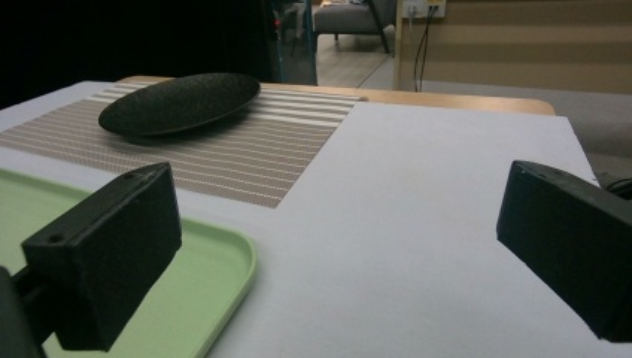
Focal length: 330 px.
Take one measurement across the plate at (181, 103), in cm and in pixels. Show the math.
Actual size ~ 20.4 cm
Edges: (101, 124), (260, 84)
Size in the image = sqrt((260 - 101)**2 + (124 - 84)**2) = 164 px
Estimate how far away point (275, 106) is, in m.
0.44
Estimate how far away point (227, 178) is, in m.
0.31
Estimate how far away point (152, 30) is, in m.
1.35
